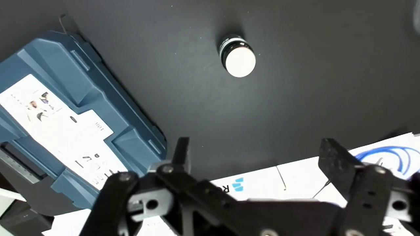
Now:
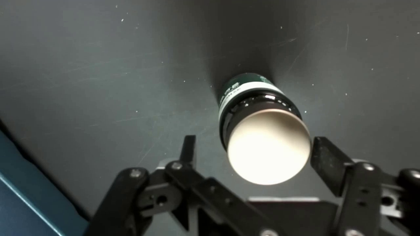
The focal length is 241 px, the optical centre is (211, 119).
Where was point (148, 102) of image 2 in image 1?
[182, 48]
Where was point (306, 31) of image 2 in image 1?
[260, 13]
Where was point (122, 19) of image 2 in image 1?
[172, 5]
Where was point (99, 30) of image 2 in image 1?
[160, 10]
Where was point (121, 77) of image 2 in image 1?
[169, 35]
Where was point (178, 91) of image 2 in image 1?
[198, 42]
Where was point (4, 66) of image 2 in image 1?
[108, 28]
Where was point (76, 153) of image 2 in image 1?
[142, 77]
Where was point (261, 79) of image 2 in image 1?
[238, 36]
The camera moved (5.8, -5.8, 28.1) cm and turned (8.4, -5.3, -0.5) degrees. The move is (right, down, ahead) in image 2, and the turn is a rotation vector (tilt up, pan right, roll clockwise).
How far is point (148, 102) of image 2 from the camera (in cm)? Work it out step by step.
Same point in image 1: (182, 48)
Lens distortion: small
Without the rotation = (182, 48) rotated by (-8.4, 5.3, 0.5) degrees = (205, 85)
Parallax in x = 205 - 148 = 57 px
Pixels from centre = 205 - 211 = -6 px
Depth = (focal length · move right - pixels from centre · move ahead) / parallax = (241 · 5.8 - (-6) · 28.1) / 57 = (1397.8 - (-168.6)) / 57 = 1566.4 / 57 = 27.5 cm
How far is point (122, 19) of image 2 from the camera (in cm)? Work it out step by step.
Same point in image 1: (172, 5)
Lens distortion: small
Without the rotation = (172, 5) rotated by (-8.4, 5.3, 0.5) degrees = (197, 46)
Parallax in x = 197 - 122 = 75 px
Pixels from centre = 197 - 211 = -14 px
Depth = (focal length · move right - pixels from centre · move ahead) / parallax = (241 · 5.8 - (-14) · 28.1) / 75 = (1397.8 - (-393.4)) / 75 = 1791.2 / 75 = 23.9 cm
